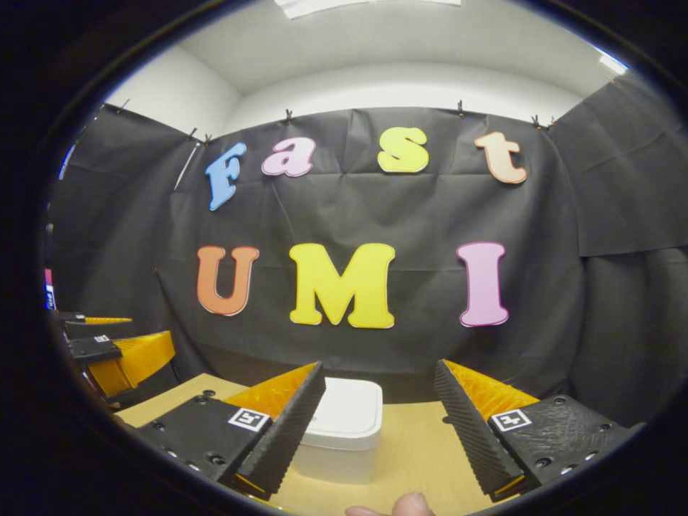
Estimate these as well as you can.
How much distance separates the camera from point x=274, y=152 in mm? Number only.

896

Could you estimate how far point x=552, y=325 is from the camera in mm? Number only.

501

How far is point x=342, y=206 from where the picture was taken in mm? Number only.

783

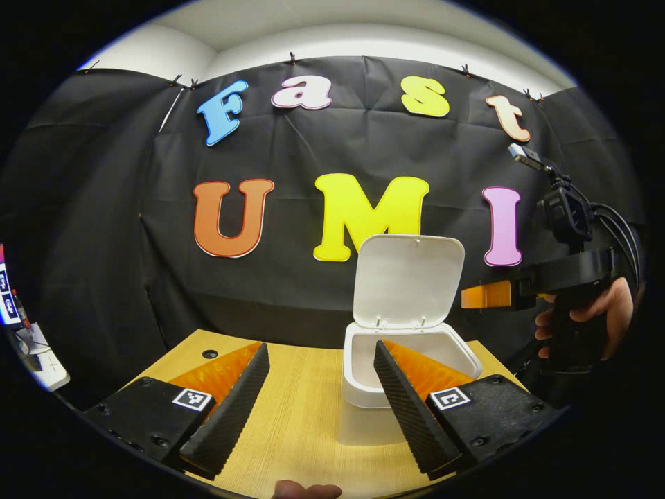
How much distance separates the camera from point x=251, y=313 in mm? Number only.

673

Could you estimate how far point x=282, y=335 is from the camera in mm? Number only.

688

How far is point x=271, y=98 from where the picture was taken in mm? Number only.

582

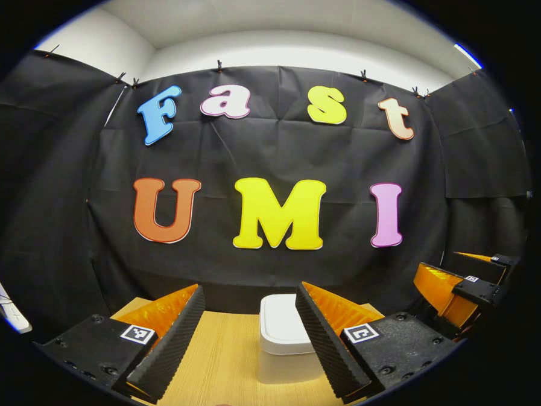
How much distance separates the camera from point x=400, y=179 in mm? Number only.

705

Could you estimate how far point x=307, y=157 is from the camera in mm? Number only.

725

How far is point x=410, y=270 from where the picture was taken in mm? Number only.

696

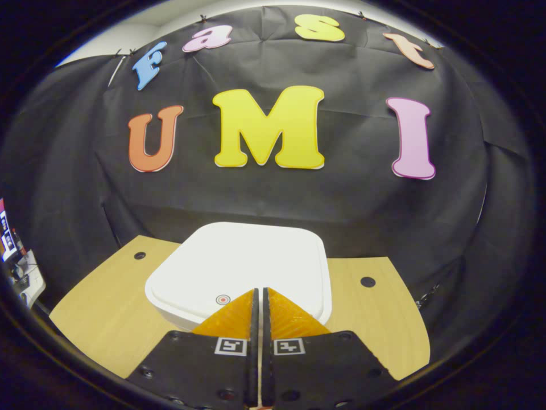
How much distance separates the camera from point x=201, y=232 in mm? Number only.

272

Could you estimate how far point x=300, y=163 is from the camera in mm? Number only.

520

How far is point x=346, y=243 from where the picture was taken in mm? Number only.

589

